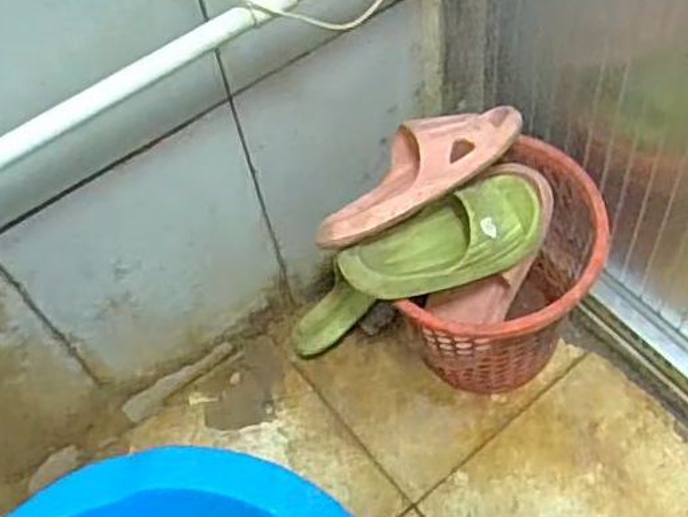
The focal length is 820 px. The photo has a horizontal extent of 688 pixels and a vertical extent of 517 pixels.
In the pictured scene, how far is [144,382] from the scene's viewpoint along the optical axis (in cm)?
96.7

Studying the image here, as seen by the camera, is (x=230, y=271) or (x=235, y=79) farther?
(x=230, y=271)

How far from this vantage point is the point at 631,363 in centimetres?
94.8

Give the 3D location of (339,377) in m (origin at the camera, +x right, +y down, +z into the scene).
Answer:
(-0.004, 0.148, 1.021)

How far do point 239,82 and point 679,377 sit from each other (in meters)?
0.584

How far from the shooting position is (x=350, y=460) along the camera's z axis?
37.89 inches

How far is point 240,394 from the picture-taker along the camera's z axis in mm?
1032

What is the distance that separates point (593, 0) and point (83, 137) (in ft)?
1.533

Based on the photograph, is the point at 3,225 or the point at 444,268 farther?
the point at 444,268

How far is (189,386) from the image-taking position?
1.040 metres

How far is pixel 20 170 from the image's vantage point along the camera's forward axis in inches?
27.37

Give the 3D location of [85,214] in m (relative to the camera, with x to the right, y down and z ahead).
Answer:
(-0.236, -0.040, 0.774)

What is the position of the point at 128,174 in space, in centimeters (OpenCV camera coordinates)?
(-19.9, -7.8, 77.7)

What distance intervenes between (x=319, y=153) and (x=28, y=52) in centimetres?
36.3

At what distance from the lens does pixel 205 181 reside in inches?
32.85

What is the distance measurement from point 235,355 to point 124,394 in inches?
5.87

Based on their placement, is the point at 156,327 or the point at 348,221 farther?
the point at 156,327

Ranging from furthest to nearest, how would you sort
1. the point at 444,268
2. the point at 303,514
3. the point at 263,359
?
1. the point at 263,359
2. the point at 444,268
3. the point at 303,514

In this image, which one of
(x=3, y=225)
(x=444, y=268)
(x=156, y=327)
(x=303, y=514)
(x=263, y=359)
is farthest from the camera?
(x=263, y=359)

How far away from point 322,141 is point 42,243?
0.316m

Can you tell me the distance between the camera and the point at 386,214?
772 millimetres

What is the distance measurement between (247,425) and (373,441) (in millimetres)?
156

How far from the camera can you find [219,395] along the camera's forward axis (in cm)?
103.5
